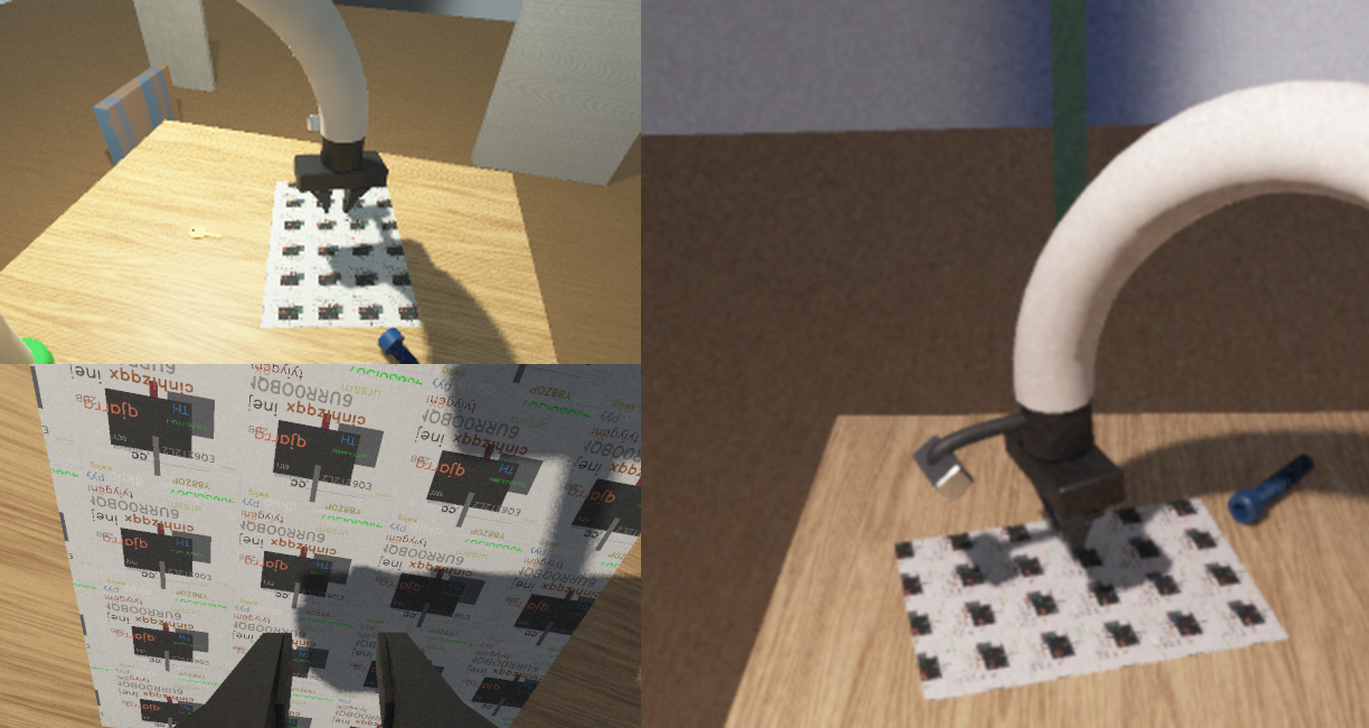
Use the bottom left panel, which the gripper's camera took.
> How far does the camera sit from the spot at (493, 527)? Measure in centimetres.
about 16.4 cm
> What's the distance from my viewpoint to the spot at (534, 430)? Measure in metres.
about 0.141 m
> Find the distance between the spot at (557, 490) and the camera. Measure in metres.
about 0.153 m
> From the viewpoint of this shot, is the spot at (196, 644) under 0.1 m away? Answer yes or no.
no
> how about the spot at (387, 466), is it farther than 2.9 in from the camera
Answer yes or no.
yes
